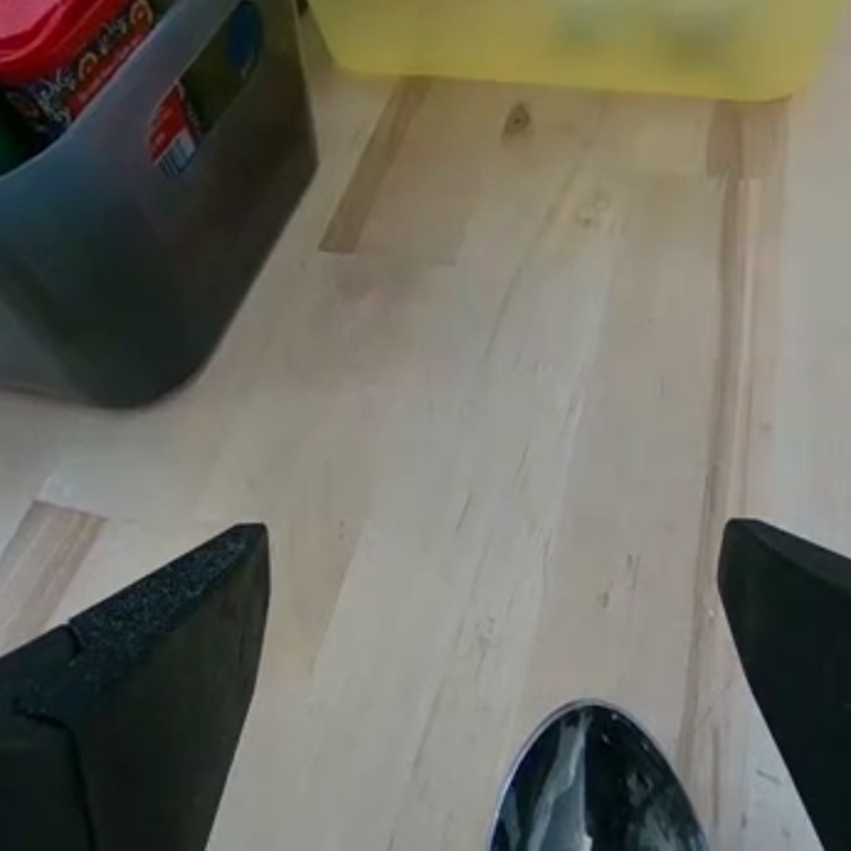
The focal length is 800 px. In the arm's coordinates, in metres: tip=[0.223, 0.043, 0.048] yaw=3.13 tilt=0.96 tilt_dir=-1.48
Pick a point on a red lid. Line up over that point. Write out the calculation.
Red lid: pixel (8, 16)
Going straight down, the gripper lands at: (521, 687)
Error right in the picture ≈ -0.098 m
Error up in the picture ≈ 0.125 m
Picture right, in the arm's axes = (cos(yaw), sin(yaw)) = (cos(3.13), sin(3.13)) = (-1.000, 0.012)
Picture up, in the arm's axes = (-sin(yaw), cos(yaw)) = (-0.012, -1.000)
Move = error right × picture right + error up × picture up = -0.098 × (-1.000, 0.012) + 0.125 × (-0.012, -1.000) = (0.097, -0.126) m
New position = tip + move = (0.223, 0.043) + (0.097, -0.126) = (0.320, -0.083) m
Distance to move = √(0.097² + (-0.126)²) = 0.159 m
Lined up before moving (within 0.02 m)? 0.159 ≥ 0.02, so no
